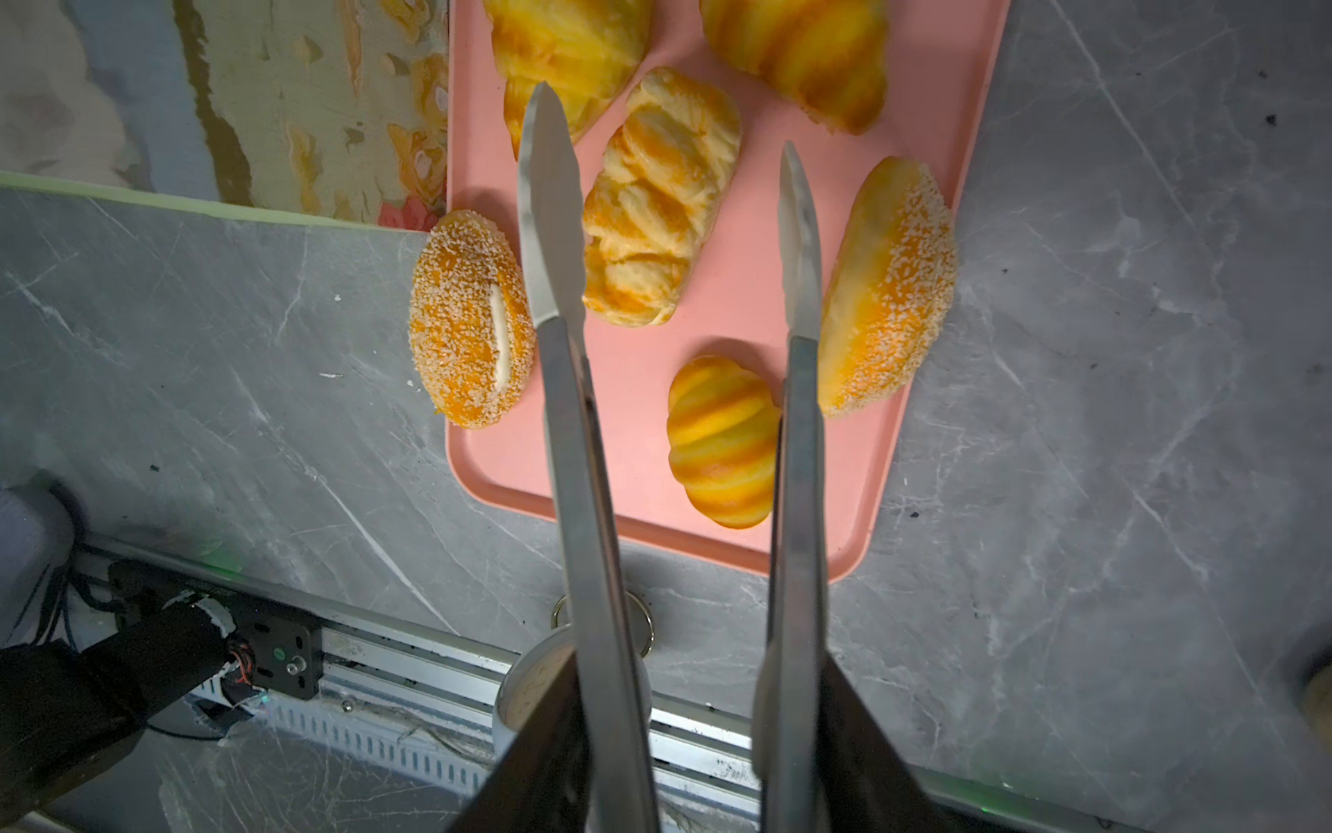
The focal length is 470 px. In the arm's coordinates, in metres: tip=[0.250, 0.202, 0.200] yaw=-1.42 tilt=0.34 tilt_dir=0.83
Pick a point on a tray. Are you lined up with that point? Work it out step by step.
Tray: at (497, 469)
Where the gripper would land: (754, 452)
Offset right in the picture ≈ -0.173 m
Offset up in the picture ≈ -0.035 m
Picture right, in the arm's axes = (cos(yaw), sin(yaw)) = (cos(-1.42), sin(-1.42)) = (0.150, -0.989)
Picture up, in the arm's axes = (-sin(yaw), cos(yaw)) = (0.989, 0.150)
Move = offset right × picture right + offset up × picture up = -0.173 × (0.150, -0.989) + (-0.035) × (0.989, 0.150) = (-0.061, 0.166) m
Goal = tip + move = (0.250, 0.202) + (-0.061, 0.166) = (0.189, 0.368) m
Distance to move = √((-0.061)² + 0.166²) = 0.177 m
Lined up (within 0.02 m)? 0.177 ≥ 0.02, so no
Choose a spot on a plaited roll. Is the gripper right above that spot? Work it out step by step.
Plaited roll: at (660, 202)
Where the gripper would land: (754, 452)
Offset right in the picture ≈ -0.045 m
Offset up in the picture ≈ 0.110 m
Picture right, in the arm's axes = (cos(yaw), sin(yaw)) = (cos(-1.42), sin(-1.42)) = (0.150, -0.989)
Picture up, in the arm's axes = (-sin(yaw), cos(yaw)) = (0.989, 0.150)
Move = offset right × picture right + offset up × picture up = -0.045 × (0.150, -0.989) + 0.110 × (0.989, 0.150) = (0.102, 0.061) m
Goal = tip + move = (0.250, 0.202) + (0.102, 0.061) = (0.352, 0.263) m
Distance to move = √(0.102² + 0.061²) = 0.119 m
Lined up (within 0.02 m)? 0.119 ≥ 0.02, so no
